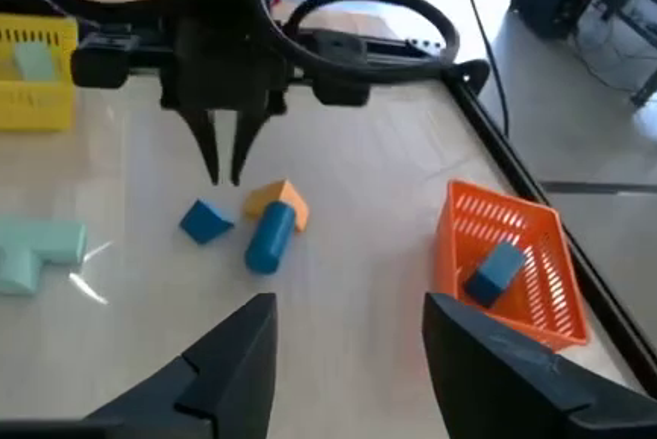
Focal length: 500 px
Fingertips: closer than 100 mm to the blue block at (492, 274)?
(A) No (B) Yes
A
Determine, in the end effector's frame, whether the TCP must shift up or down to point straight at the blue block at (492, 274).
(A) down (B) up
A
